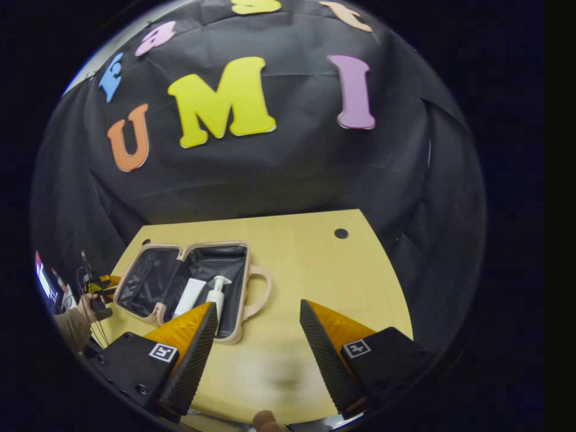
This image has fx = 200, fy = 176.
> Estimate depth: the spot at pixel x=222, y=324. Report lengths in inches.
15.1 inches.
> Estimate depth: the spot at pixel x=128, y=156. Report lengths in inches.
23.5 inches.
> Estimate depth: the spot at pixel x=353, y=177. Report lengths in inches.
28.5 inches.
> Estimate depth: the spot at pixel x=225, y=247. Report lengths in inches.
22.5 inches.
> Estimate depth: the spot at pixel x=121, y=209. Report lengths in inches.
29.8 inches.
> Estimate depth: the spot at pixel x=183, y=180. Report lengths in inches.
27.1 inches.
